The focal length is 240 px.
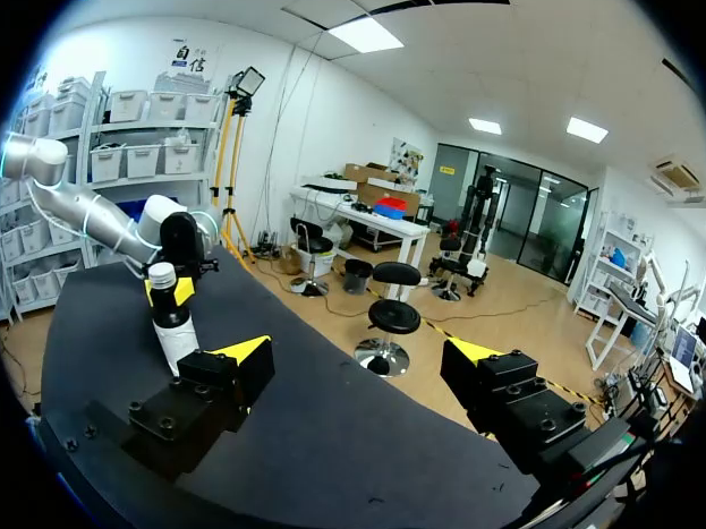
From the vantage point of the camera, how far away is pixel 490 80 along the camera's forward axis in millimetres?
1734

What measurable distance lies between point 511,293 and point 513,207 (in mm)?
2224

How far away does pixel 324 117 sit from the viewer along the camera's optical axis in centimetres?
252.1

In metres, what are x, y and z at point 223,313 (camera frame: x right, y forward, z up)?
(-0.303, 0.493, -0.114)

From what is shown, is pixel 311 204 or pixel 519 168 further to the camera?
pixel 519 168

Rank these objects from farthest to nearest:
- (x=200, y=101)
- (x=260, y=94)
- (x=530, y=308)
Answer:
(x=530, y=308)
(x=260, y=94)
(x=200, y=101)

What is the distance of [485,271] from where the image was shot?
8.840ft

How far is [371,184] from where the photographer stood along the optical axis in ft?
9.837

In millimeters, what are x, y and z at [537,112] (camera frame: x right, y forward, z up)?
(2318, 1861, 1927)

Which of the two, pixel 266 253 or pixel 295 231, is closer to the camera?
pixel 295 231

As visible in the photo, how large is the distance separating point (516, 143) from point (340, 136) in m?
3.288

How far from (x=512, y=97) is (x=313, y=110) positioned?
8.037ft

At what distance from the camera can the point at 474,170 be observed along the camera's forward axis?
14.018 ft

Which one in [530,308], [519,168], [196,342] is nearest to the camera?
[196,342]

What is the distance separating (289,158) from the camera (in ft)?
8.035

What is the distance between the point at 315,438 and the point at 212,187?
6.140 feet

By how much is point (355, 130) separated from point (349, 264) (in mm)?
1994

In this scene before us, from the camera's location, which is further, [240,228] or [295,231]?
[240,228]

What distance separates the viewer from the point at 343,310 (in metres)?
1.903

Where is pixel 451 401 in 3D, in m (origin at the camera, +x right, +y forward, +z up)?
(0.569, 1.145, -0.806)

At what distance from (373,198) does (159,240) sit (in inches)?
105.96

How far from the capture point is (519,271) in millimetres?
3635

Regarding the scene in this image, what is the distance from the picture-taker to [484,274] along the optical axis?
2.701 metres
